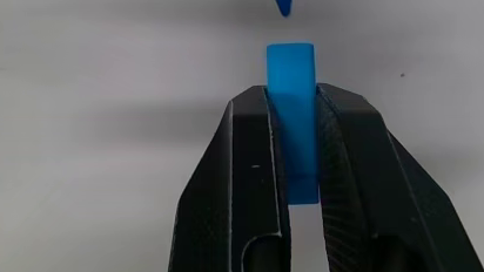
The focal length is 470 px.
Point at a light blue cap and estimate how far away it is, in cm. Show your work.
Position in the image: (290, 88)
Opposite edges: (291, 44), (294, 204)
Apparent size = √((294 − 291)² + (204 − 44)²) = 160 px
Actual size ≈ 3.2 cm
Distance from the camera = focal length × actual size / apparent size = 470 × 3.2 / 160 = 9.4 cm
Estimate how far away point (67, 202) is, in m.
0.153
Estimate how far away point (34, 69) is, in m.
0.165
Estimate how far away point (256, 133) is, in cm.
7.5
